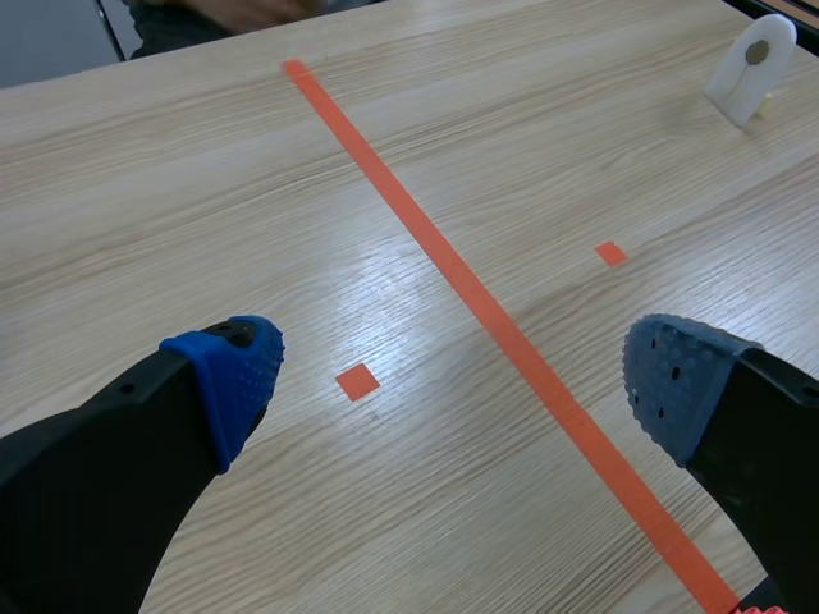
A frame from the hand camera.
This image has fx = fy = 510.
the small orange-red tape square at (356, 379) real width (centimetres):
2.0
